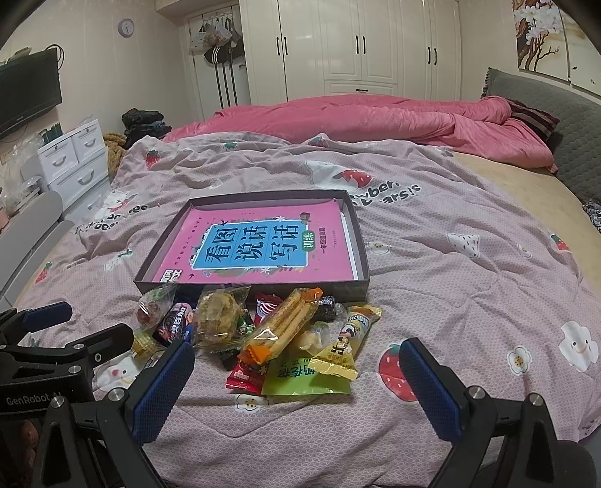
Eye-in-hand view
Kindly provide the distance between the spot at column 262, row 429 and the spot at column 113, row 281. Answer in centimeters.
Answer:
32.2 centimeters
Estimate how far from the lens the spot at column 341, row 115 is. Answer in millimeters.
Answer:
782 millimeters, roughly.
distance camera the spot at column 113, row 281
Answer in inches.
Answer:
Looks like 12.2 inches.
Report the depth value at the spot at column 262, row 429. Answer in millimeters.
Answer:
Close to 165 millimeters.
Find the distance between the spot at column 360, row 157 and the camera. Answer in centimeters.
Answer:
57.3 centimeters or so.
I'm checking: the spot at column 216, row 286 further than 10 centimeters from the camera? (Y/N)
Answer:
Y
